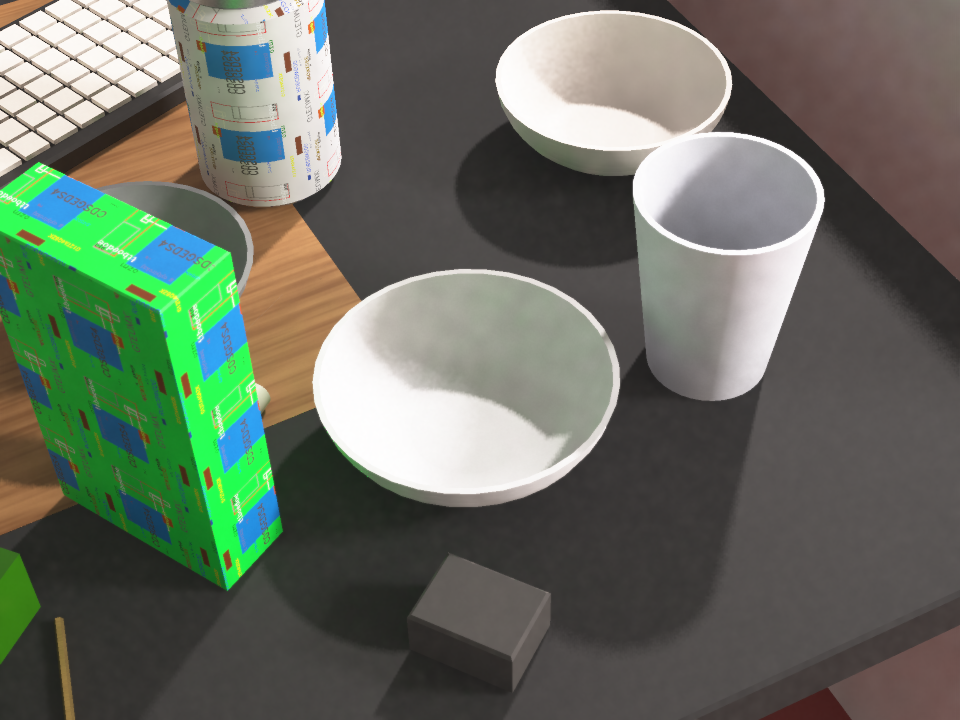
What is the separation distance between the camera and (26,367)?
24.00 inches

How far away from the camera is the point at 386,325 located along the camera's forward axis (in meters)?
0.71

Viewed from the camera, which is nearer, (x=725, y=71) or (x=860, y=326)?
(x=860, y=326)

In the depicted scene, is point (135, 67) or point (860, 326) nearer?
point (860, 326)

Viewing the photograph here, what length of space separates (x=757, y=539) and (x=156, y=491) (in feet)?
0.84

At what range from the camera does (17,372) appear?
72.9cm

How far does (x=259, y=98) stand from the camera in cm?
75.1

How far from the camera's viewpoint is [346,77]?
2.924 ft

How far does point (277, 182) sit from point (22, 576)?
26.7 cm

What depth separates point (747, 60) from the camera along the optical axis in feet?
3.52

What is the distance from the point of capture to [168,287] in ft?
1.72

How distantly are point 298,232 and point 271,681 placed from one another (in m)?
0.27

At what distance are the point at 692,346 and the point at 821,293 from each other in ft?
0.37

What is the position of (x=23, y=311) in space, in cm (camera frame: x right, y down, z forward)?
(-17.6, -1.9, 57.8)

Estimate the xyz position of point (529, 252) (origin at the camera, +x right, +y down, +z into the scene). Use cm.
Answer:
(2.6, -5.6, 78.2)

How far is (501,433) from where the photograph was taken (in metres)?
0.69

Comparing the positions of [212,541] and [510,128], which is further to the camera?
[510,128]

